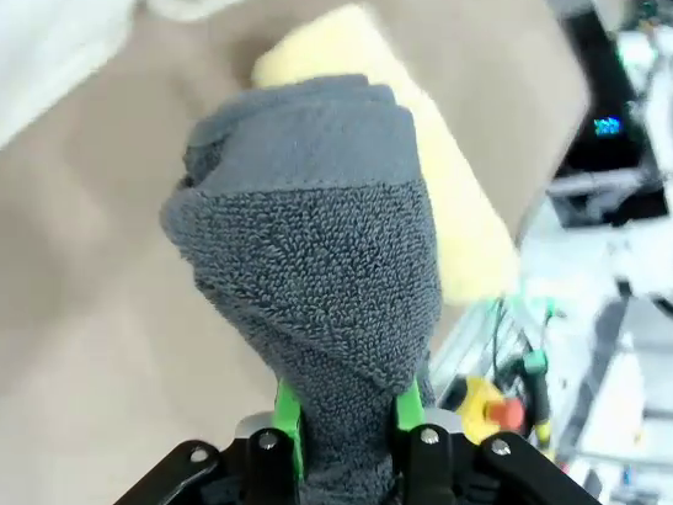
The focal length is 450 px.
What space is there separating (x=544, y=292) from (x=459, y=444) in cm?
63.2

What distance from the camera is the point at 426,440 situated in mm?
100

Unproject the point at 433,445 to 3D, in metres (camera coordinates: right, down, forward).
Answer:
(0.023, 0.046, 0.098)

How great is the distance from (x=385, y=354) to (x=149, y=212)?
18.2 centimetres

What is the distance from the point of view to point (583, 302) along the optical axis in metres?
0.64

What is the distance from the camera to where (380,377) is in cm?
11.0

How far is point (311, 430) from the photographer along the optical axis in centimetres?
11.5

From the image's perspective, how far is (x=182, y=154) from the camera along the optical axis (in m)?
0.25

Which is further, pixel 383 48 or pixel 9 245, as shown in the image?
pixel 383 48

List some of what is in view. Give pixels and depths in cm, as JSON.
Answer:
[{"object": "grey towel", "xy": [306, 246], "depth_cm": 10.0}]

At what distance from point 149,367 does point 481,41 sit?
1.509ft

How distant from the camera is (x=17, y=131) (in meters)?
0.19

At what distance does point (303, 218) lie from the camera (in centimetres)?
9.9

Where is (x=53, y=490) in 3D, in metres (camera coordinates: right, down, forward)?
(-0.160, 0.132, 0.189)

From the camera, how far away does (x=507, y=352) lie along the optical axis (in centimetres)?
66.5

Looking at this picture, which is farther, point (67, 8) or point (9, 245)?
point (9, 245)

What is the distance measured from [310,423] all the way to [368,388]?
0.063ft

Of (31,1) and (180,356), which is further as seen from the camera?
(180,356)
